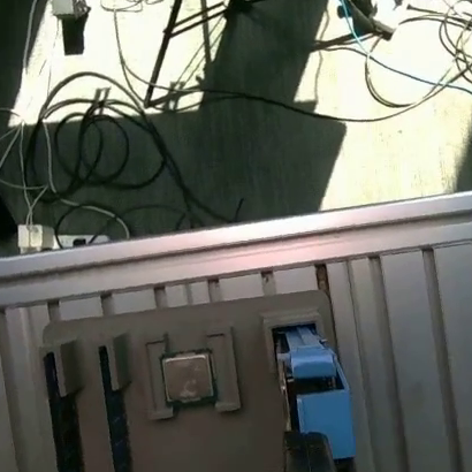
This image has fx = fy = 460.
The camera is 335 millimetres above the tabletop.
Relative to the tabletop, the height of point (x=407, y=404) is 0 millimetres.
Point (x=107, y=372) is 29 millimetres above the tabletop.
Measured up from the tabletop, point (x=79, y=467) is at 17 millimetres.
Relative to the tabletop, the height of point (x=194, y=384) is 21 millimetres.
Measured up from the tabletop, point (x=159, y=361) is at 17 millimetres.
